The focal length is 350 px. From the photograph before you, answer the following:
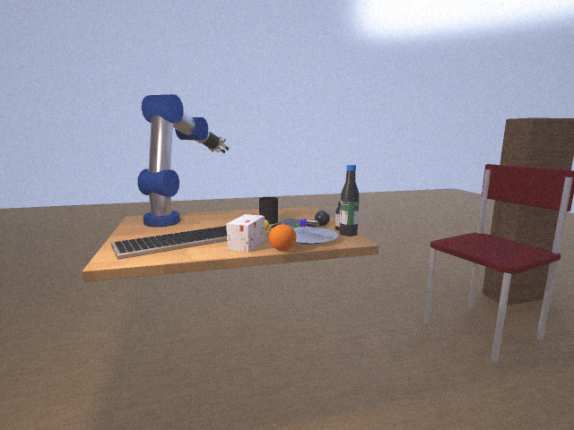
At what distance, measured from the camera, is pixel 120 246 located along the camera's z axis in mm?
988

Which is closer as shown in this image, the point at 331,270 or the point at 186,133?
the point at 186,133

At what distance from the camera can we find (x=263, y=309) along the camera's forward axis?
2.062 meters

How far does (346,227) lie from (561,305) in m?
1.836

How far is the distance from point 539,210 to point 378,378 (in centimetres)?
139.2

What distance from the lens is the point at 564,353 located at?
65.10 inches

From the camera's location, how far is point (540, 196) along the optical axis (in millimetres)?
1701

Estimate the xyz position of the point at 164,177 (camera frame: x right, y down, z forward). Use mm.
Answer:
(-431, -131, 1232)

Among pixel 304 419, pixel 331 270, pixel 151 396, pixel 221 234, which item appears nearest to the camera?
pixel 221 234

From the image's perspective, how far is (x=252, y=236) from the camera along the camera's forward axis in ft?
3.321

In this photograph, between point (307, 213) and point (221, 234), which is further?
point (307, 213)

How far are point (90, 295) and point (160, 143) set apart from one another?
4.910 feet

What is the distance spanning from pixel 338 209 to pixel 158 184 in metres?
0.636

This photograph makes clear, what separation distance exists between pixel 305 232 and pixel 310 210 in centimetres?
38.3

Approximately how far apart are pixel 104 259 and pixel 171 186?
40.8 centimetres

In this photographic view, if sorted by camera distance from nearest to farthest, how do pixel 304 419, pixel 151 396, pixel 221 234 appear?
pixel 221 234
pixel 304 419
pixel 151 396

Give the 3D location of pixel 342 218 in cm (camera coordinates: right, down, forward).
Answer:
(18.2, 1.0, 115.2)

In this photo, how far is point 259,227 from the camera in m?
1.061

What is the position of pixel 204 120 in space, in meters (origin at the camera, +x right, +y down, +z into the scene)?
(-0.365, -0.417, 1.540)

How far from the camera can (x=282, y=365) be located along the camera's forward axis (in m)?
1.561

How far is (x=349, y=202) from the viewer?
112.7 cm

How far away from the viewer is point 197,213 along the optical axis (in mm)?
1476
